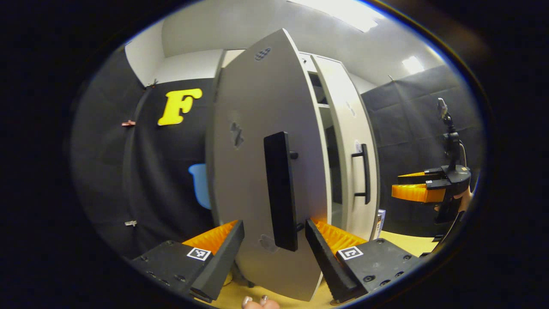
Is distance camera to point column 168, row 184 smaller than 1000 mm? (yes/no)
yes
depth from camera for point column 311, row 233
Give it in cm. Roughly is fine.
about 11 cm
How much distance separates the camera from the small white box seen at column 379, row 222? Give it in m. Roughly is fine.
about 0.44 m
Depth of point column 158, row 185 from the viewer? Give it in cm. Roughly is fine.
about 62 cm
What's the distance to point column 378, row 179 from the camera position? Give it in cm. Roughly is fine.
about 36 cm
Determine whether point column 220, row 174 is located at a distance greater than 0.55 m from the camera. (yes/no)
no
